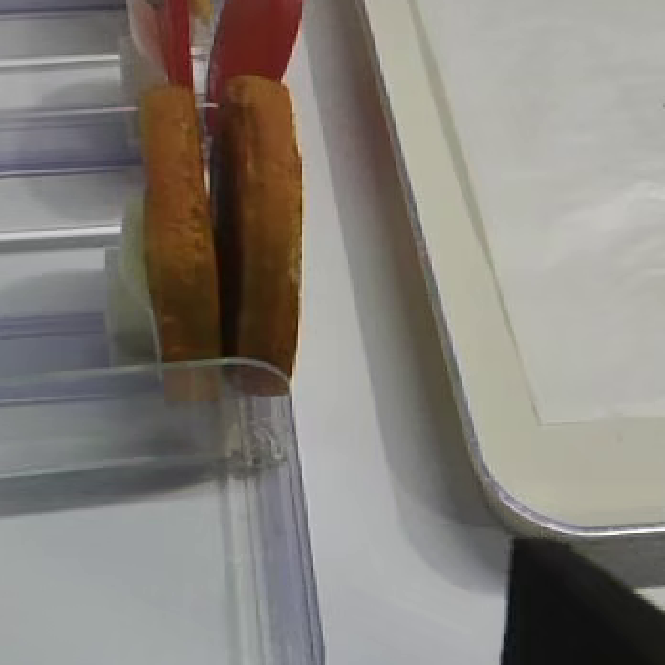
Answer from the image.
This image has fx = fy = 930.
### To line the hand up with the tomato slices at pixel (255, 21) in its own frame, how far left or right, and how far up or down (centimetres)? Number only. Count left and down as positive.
(-1.2, -6.9)

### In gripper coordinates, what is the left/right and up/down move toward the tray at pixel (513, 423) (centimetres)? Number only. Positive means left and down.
(-9.9, 5.8)

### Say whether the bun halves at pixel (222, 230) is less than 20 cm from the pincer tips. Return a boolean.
True

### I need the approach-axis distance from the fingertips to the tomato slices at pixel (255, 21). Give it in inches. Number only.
10.6

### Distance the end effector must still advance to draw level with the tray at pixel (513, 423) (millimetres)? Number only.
191

